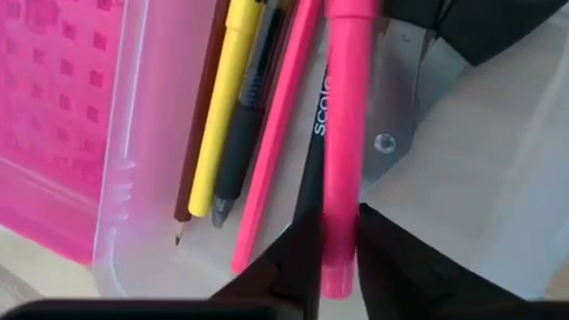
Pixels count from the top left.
the slim pink pencil at column 288, row 107 axial distance ahead of gripper:
3 cm
the yellow pen at column 231, row 82 L/R of the gripper:
left
the slim pink pencil at column 288, row 107 side relative to gripper (left/right):
left
the yellow pen at column 231, row 82 ahead of fingertips along the gripper's axis:
3 cm
the thick pink pen at column 342, row 82 fingertip range:
4 cm
